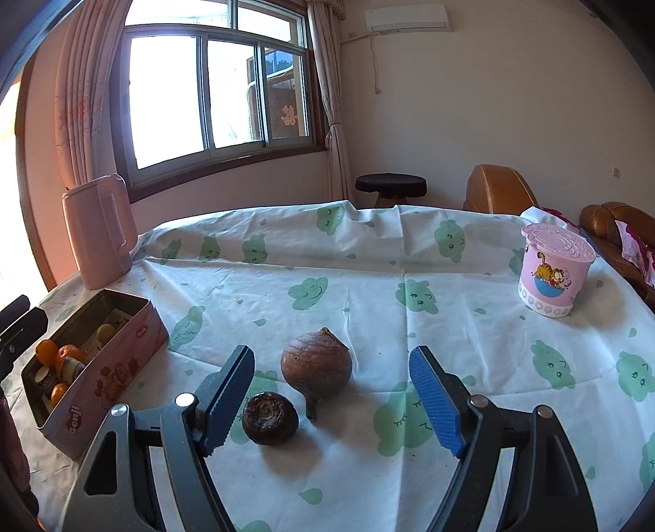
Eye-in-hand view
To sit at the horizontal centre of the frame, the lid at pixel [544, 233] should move left.
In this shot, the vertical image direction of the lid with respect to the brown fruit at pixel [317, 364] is up.
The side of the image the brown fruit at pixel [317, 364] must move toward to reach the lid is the right.
